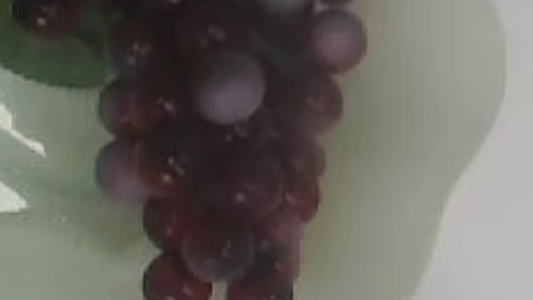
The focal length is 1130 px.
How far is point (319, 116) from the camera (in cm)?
30.2
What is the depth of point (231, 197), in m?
0.28
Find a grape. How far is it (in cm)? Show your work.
Position in the image: (229, 79)
Opposite edges: (228, 49), (228, 123)
Apparent size = 123 - 49 = 74 px
Real size: about 1.8 cm
Depth = focal length * real size / apparent size = 1130 * 1.8 / 74 = 27.5 cm
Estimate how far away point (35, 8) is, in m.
0.31
